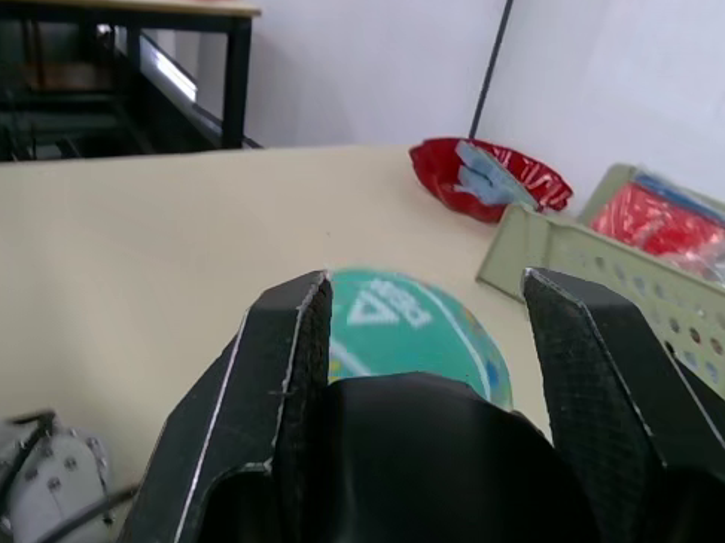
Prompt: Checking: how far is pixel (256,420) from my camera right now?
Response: 6.1 centimetres

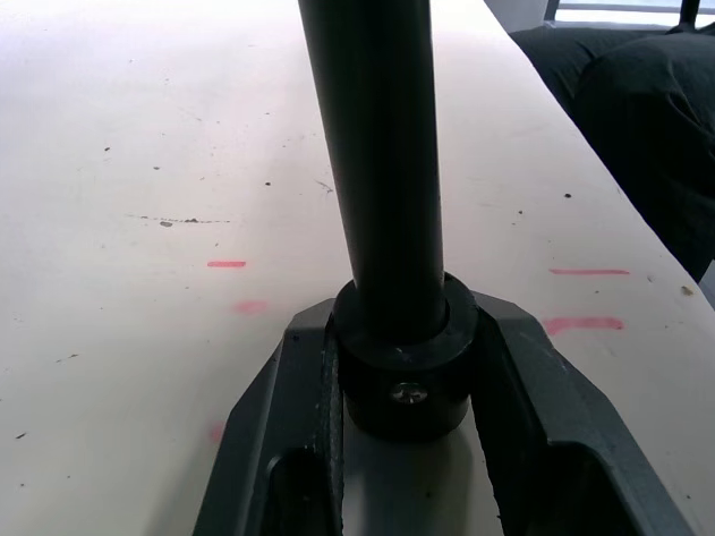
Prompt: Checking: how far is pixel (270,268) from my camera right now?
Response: 13.2 centimetres

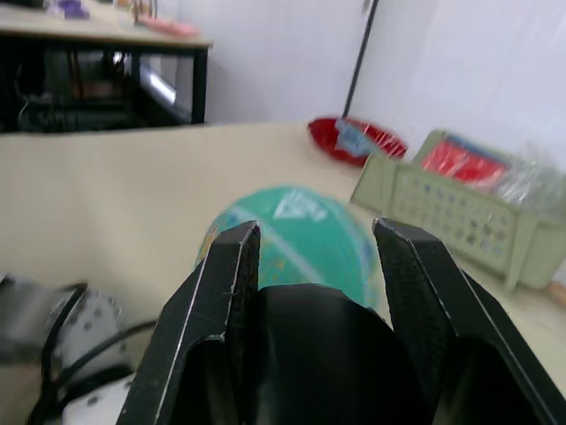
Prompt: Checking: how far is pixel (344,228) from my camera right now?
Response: 27.9 centimetres

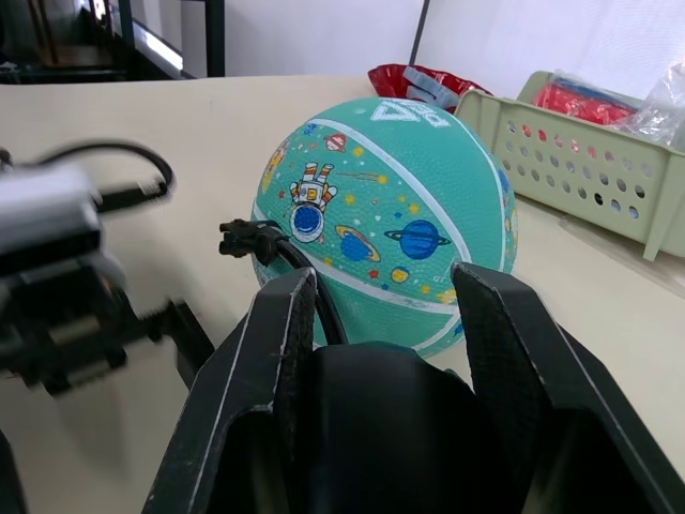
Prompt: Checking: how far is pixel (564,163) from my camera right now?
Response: 47.0 centimetres

